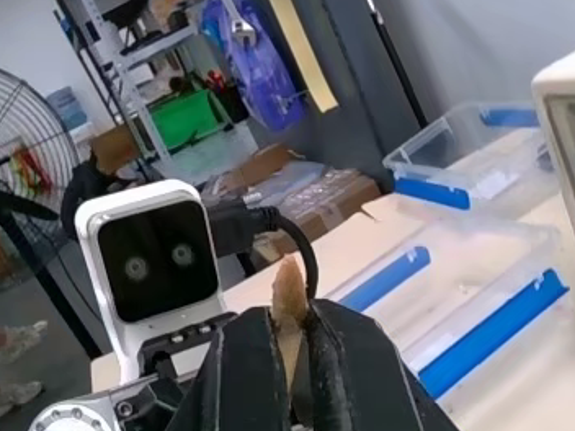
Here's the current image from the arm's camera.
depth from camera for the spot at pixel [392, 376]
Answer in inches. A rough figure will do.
About 3 in from the camera.
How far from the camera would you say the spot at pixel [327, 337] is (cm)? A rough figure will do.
I'd say 8 cm.
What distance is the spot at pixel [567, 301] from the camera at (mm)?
Its depth is about 492 mm.
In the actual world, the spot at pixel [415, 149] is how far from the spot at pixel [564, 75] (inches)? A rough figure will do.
17 in
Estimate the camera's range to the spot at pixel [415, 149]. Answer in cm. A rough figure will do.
The depth is 80 cm.
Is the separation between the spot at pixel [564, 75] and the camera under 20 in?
Yep
